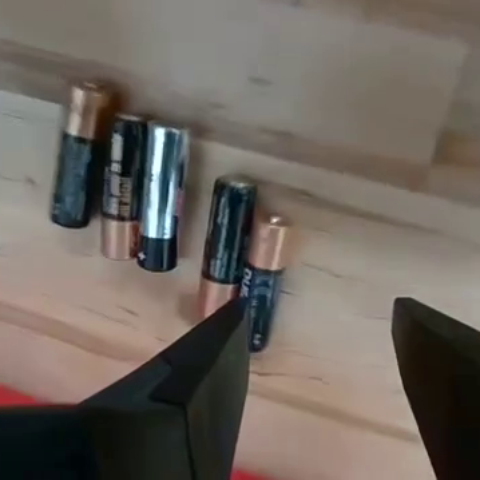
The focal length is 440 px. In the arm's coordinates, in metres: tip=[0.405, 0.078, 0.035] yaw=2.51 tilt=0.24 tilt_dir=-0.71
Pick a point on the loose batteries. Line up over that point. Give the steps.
Loose batteries: pixel (162, 215)
Where the gripper would land: (348, 257)
Gap right in the image ≈ -0.060 m
Gap up in the image ≈ 0.014 m
Image right, in the arm's axes = (cos(yaw), sin(yaw)) = (cos(2.51), sin(2.51)) = (-0.807, 0.590)
Image up, in the arm's axes = (-sin(yaw), cos(yaw)) = (-0.590, -0.807)
Move = gap right · image right + gap up · image up = -0.060 · (-0.807, 0.590) + 0.014 · (-0.590, -0.807) = (0.040, -0.047) m
Goal = tip + move = (0.405, 0.078) + (0.040, -0.047) = (0.445, 0.031) m
Distance to move = √(0.040² + (-0.047)²) = 0.062 m
Lined up already (within 0.02 m)? 0.062 ≥ 0.02, so no
